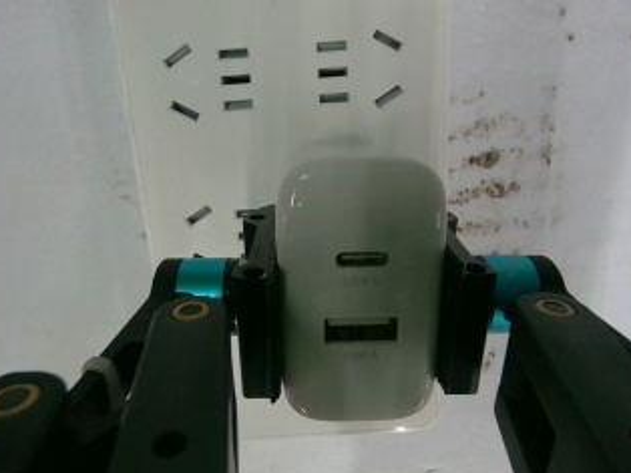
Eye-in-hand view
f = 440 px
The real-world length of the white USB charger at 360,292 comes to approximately 2.2 inches.
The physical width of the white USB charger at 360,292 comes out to 1.3 inches.
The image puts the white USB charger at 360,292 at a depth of 3.5 inches.
